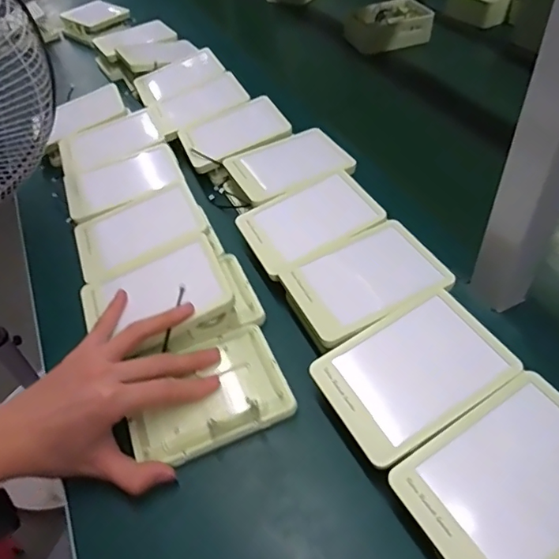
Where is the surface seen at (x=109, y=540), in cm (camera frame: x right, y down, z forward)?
(-12.6, 19.3, 36.3)

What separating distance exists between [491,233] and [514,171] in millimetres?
66

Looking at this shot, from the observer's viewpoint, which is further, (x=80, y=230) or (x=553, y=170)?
(x=80, y=230)

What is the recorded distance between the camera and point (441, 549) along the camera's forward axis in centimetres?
30.9

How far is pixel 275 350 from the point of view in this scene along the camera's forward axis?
0.465 m

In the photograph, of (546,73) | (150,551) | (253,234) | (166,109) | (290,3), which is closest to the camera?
(546,73)

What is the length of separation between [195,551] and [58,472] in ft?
0.386

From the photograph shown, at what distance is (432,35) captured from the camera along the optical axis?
89.2 centimetres

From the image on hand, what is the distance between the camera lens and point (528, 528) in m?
0.332

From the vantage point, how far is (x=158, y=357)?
413 mm

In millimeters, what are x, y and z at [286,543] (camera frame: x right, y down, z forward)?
(5, 189, 352)

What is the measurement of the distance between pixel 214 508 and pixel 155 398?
0.312ft

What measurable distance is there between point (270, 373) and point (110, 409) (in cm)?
13.3

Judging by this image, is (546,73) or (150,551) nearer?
(546,73)

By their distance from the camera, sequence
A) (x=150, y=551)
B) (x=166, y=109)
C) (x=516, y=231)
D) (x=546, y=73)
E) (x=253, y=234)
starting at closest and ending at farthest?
1. (x=546, y=73)
2. (x=150, y=551)
3. (x=516, y=231)
4. (x=253, y=234)
5. (x=166, y=109)

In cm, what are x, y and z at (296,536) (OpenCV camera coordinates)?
(1.2, 18.5, 35.4)

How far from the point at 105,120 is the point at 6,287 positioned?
343 millimetres

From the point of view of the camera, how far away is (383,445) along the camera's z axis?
35.7 cm

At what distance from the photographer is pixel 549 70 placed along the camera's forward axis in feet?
1.060

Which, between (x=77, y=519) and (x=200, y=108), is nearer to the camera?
(x=77, y=519)

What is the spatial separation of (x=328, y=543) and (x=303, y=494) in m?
0.040

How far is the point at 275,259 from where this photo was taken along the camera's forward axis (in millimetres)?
492

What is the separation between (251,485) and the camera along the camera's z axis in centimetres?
38.3
